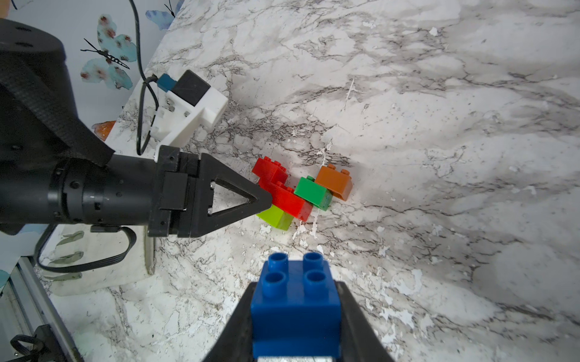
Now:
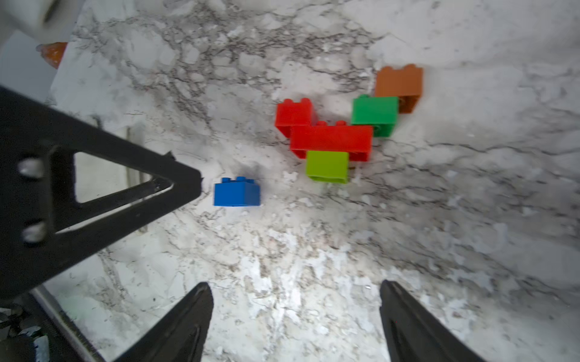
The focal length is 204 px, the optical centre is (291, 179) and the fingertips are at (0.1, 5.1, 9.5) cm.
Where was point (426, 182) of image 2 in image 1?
[363, 235]
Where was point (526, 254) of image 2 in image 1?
[436, 296]
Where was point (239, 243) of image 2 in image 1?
[224, 285]
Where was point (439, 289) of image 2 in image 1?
[374, 326]
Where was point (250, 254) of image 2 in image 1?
[232, 294]
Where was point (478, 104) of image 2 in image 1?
[397, 176]
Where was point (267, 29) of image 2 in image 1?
[254, 118]
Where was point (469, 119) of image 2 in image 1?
[391, 187]
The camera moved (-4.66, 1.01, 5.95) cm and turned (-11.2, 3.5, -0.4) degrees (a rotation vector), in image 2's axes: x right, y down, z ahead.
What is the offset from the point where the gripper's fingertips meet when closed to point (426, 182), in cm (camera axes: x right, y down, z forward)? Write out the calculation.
Same point in image 1: (363, 235)
Lens distortion: small
Corrected for the turn = (363, 235) rotated by (11.2, -3.5, 0.4) degrees = (347, 194)
Parallax in x = 347 − 426 = -79 px
Pixels from centre = 347 − 291 = 56 px
Depth = (focal length × move right − pixels from centre × move ahead) / parallax = (204 × (-4.66) − 56 × 5.95) / (-79) = (-950.64 − 333.2) / (-79) = -1283.84 / (-79) = 16.3 cm
Right of the camera = (x − centre x) × depth / focal length = (426 − 291) × 16.3 / 204 = 10.8 cm
Down from the camera = (y − centre y) × depth / focal length = (182 − 179) × 16.3 / 204 = 0.2 cm
Offset = (right, down, depth) − fingertips = (10.8, 0.2, 16.3) − (0.1, 5.1, 9.5) = (10.7, -4.9, 6.8) cm
Between the fingers? no
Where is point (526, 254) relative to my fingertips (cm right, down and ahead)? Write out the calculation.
Same point in image 1: (436, 296)
Lens distortion: small
Corrected for the turn = (436, 296) rotated by (11.2, -3.5, 0.4) degrees = (407, 245)
Parallax in x = 407 − 526 = -119 px
Pixels from centre = 407 − 291 = 116 px
Depth = (focal length × move right − pixels from centre × move ahead) / parallax = (204 × (-4.66) − 116 × 5.95) / (-119) = (-950.64 − 690.2) / (-119) = -1640.84 / (-119) = 13.8 cm
Right of the camera ≈ 16.0 cm
Down from the camera ≈ 4.8 cm
Offset = (right, down, depth) − fingertips = (16.0, 4.8, 13.8) − (0.1, 5.1, 9.5) = (15.9, -0.3, 4.3) cm
Between the fingers? no
